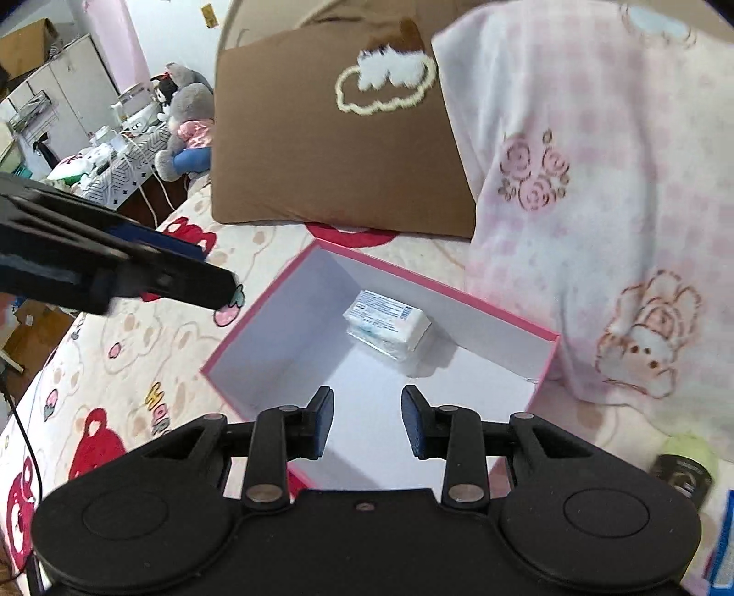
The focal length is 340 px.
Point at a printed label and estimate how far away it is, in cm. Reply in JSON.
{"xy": [388, 323], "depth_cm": 32.4}
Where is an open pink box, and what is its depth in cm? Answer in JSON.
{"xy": [436, 287], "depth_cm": 27.3}
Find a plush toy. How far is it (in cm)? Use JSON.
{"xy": [184, 119], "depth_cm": 82.0}
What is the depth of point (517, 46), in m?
0.173
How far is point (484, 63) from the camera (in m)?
0.207
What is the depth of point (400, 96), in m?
0.299
